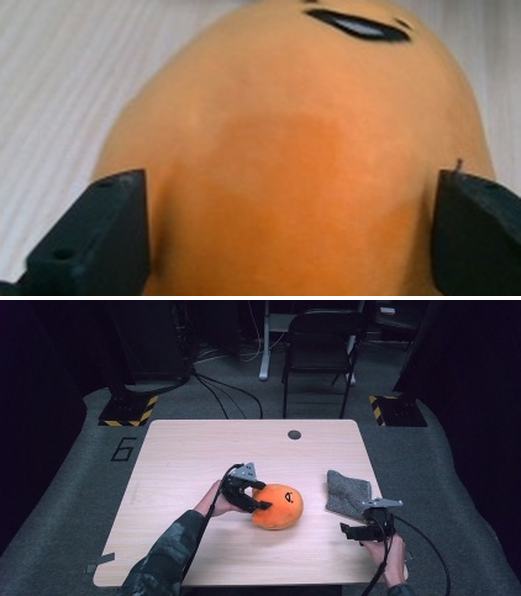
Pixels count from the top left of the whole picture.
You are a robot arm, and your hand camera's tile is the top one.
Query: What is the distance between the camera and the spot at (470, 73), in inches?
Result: 10.7 in.
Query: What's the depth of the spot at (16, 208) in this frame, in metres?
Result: The camera is 0.204 m from the spot at (16, 208).
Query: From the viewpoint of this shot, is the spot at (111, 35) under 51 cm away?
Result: yes
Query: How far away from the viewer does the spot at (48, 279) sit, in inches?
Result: Looks like 2.5 in.
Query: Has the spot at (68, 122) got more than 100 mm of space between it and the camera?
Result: yes
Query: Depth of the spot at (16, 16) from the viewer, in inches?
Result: It's roughly 10.8 in from the lens.
